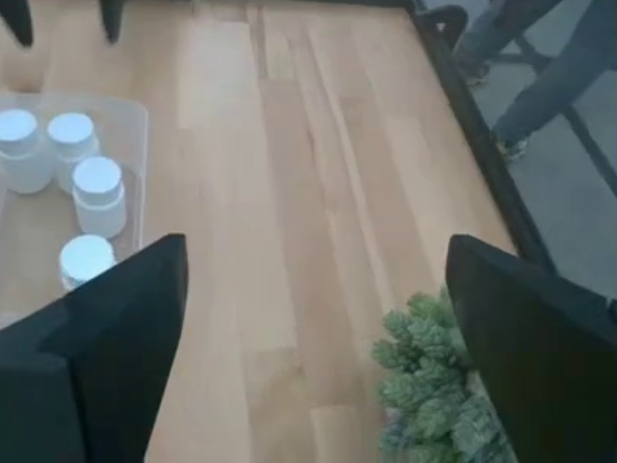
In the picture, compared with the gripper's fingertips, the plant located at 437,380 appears lower.
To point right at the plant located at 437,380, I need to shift 9.5 cm to the right and 16.7 cm down.
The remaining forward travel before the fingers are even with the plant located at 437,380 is 15.1 cm.
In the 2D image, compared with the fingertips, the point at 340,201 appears higher.
